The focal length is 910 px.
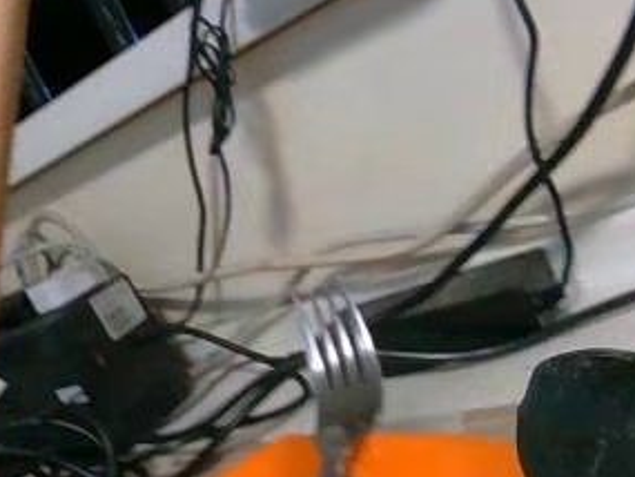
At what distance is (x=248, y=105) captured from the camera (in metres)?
0.585

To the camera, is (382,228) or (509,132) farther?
(382,228)

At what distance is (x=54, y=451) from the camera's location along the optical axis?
0.553 metres

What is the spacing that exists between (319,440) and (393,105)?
0.906ft

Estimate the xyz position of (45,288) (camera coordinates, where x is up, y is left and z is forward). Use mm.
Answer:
(-35, 196, 625)

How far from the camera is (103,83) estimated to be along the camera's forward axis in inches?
23.93

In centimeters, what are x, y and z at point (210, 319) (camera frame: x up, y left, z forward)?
(-6.0, 7.9, 65.5)

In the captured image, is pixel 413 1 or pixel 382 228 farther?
pixel 382 228

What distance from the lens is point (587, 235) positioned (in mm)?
501

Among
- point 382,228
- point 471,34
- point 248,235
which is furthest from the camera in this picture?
point 248,235

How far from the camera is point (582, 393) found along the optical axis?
0.093m

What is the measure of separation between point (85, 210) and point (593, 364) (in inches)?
25.65

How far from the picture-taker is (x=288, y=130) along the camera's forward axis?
22.63 inches

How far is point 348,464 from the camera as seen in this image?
0.927 feet

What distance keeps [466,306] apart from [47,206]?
0.396m

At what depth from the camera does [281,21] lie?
525 millimetres

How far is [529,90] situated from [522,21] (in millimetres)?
44

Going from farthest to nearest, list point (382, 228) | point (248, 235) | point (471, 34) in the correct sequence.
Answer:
point (248, 235) > point (382, 228) > point (471, 34)

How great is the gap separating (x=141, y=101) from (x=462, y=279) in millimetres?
242

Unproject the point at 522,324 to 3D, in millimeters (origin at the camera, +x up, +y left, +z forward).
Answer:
(-45, -104, 481)

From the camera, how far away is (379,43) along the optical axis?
20.57 inches

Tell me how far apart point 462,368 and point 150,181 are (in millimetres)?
284
